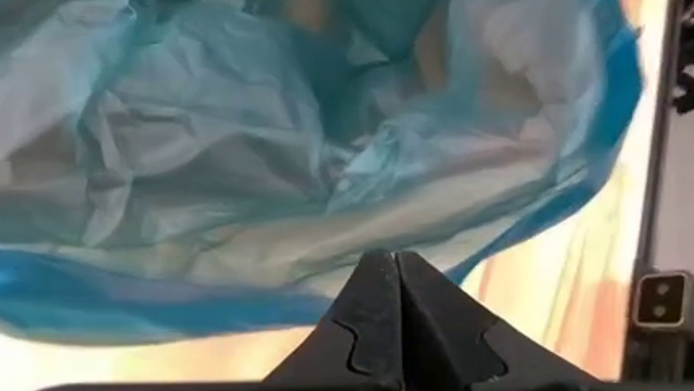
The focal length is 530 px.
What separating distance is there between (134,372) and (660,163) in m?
0.485

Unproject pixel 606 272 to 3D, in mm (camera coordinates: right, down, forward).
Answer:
(220, 65, 444)

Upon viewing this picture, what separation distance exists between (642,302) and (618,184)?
4.21 inches

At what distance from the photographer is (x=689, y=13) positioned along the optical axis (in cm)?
64.9

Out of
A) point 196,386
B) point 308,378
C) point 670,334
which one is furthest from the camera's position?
point 670,334

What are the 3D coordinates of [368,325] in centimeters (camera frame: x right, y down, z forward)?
(0.3, 1.8, 7.2)

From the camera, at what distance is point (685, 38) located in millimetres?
680

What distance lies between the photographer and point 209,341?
12.83 inches

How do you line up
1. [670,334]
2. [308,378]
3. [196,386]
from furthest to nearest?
[670,334]
[308,378]
[196,386]

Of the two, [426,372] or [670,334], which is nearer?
[426,372]

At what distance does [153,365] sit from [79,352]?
0.042m

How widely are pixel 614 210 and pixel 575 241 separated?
57mm

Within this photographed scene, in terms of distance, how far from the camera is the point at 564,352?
0.410 metres

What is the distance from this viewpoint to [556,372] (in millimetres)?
60

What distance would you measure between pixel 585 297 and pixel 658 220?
11.8cm

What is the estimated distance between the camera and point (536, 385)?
0.184ft

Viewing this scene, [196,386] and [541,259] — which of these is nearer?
[196,386]

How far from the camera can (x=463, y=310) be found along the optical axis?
0.077 meters

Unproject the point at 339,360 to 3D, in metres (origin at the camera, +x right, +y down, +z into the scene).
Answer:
(-0.001, 0.019, 0.062)

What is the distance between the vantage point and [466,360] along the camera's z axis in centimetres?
6.3

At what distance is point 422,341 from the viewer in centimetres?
7.6

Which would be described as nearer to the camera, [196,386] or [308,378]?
[196,386]
